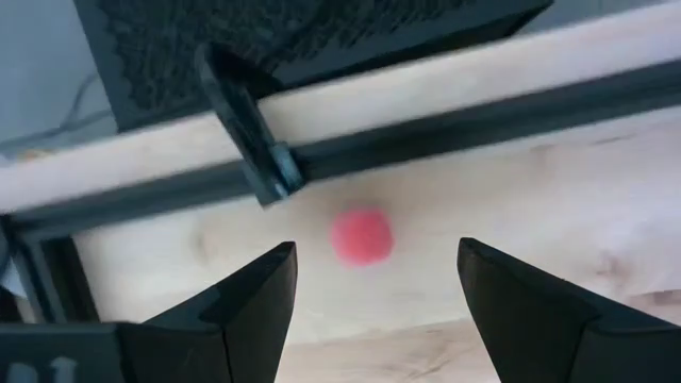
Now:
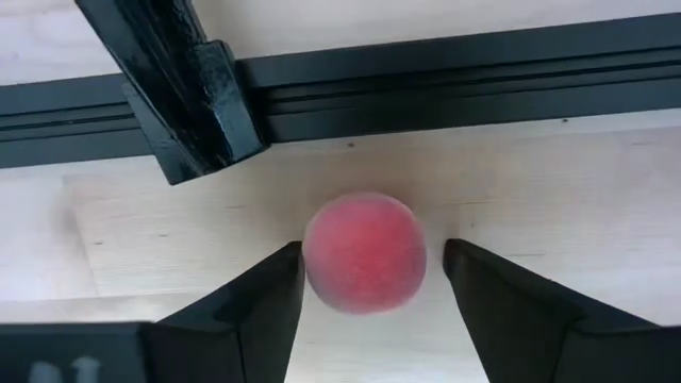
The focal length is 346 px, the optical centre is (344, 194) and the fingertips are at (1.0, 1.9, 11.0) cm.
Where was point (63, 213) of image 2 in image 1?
[196, 236]
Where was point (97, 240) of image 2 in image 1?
[215, 250]
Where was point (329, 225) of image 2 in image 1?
[339, 222]
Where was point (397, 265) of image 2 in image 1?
[378, 236]
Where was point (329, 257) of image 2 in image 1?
[340, 238]
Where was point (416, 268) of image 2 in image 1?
[389, 233]
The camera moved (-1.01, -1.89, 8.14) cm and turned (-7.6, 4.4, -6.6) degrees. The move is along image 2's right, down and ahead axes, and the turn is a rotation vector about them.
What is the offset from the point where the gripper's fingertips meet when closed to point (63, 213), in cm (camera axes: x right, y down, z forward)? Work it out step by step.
Match in image 1: (196, 236)
Lens distortion: small
With the camera's turn undone = (196, 236) rotated by (7.6, -4.4, 6.6) degrees = (163, 171)
Disparity in x = 163 − 63 = 100 px
Pixels from centre = 163 − 344 = -181 px
Depth = (focal length × move right − pixels from centre × move ahead) ÷ disparity = (346 × (-1.01) − (-181) × 8.14) ÷ 100 = (-349.46 − (-1473.34)) ÷ 100 = 1123.88 ÷ 100 = 11.2 cm
Right of the camera = (x − centre x) × depth ÷ focal length = (63 − 344) × 11.2 ÷ 346 = -9.1 cm
Down from the camera = (y − centre y) × depth ÷ focal length = (213 − 194) × 11.2 ÷ 346 = 0.6 cm
From the fingertips = (right, down, depth) − fingertips = (-9.1, 0.6, 11.2) − (1.0, 1.9, 11.0) = (-10.1, -1.3, 0.2) cm
Would the fingertips close on that exact spot? no
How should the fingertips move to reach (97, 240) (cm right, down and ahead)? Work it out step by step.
Match in image 1: (215, 250)
Lens distortion: small
With the camera's turn undone = (215, 250) rotated by (7.6, -4.4, 6.6) degrees = (182, 188)
Disparity in x = 182 − 97 = 85 px
Pixels from centre = 182 − 344 = -162 px
Depth = (focal length × move right − pixels from centre × move ahead) ÷ disparity = (346 × (-1.01) − (-162) × 8.14) ÷ 85 = (-349.46 − (-1318.68)) ÷ 85 = 969.22 ÷ 85 = 11.4 cm
Right of the camera = (x − centre x) × depth ÷ focal length = (97 − 344) × 11.4 ÷ 346 = -8.1 cm
Down from the camera = (y − centre y) × depth ÷ focal length = (240 − 194) × 11.4 ÷ 346 = 1.5 cm
From the fingertips = (right, down, depth) − fingertips = (-8.1, 1.5, 11.4) − (1.0, 1.9, 11.0) = (-9.1, -0.4, 0.4) cm
Would the fingertips close on that exact spot? no
